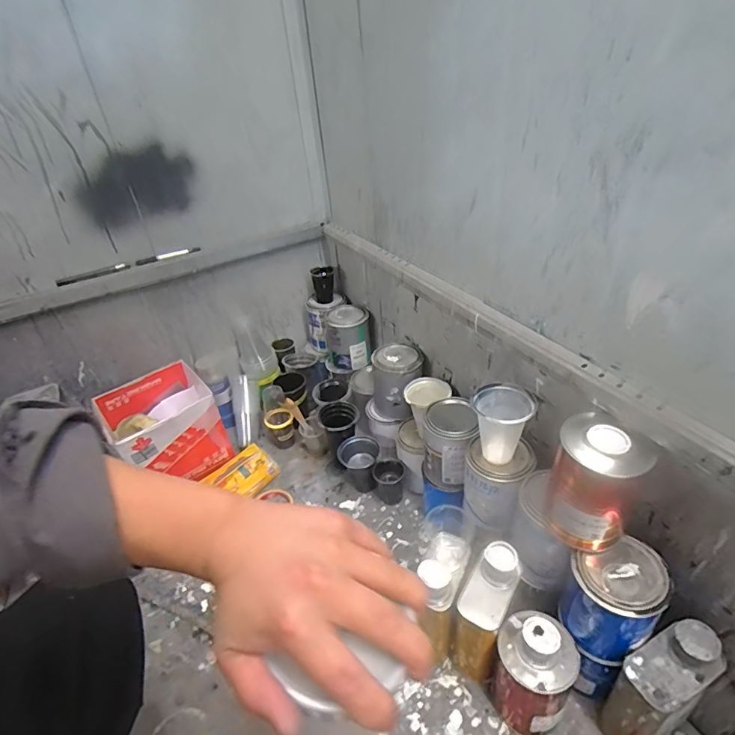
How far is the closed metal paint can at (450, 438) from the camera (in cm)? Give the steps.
Edge pixels: (451, 397), (449, 491)
Real size ≈ 17.0 cm
Apparent size = √((451 − 449)² + (491 − 397)²) = 94 px
Focal length ≈ 460 px
Distance = focal length × real size ÷ apparent size = 460 × 17.0 ÷ 94 = 83.2 cm
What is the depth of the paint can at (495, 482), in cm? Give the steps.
Edge pixels: (478, 437), (479, 527)
Real size ≈ 14.6 cm
Apparent size = √((479 − 478)² + (527 − 437)²) = 90 px
Distance = focal length × real size ÷ apparent size = 460 × 14.6 ÷ 90 = 74.6 cm
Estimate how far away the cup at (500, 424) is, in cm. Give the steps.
Edge pixels: (501, 384), (501, 465)
Real size ≈ 12.4 cm
Apparent size = 465 − 384 = 81 px
Distance = focal length × real size ÷ apparent size = 460 × 12.4 ÷ 81 = 70.4 cm
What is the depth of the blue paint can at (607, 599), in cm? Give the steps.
Edge pixels: (620, 538), (620, 663)
Real size ≈ 16.0 cm
Apparent size = 663 − 538 = 125 px
Distance = focal length × real size ÷ apparent size = 460 × 16.0 ÷ 125 = 58.9 cm
